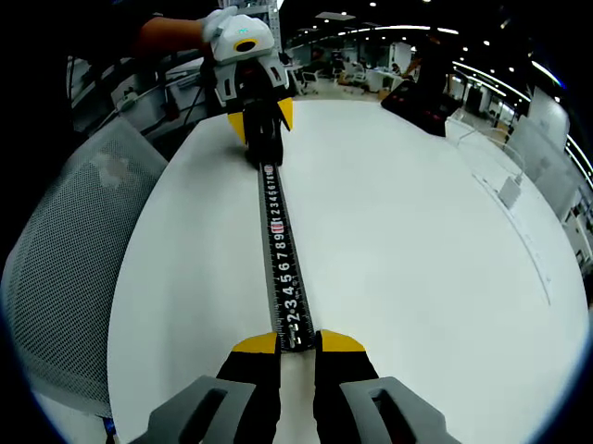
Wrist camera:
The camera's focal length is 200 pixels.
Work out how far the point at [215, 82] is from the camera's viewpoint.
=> 200mm
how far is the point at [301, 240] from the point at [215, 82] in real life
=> 257mm
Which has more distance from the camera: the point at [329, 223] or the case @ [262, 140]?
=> the case @ [262, 140]
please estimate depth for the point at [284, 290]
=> 136mm
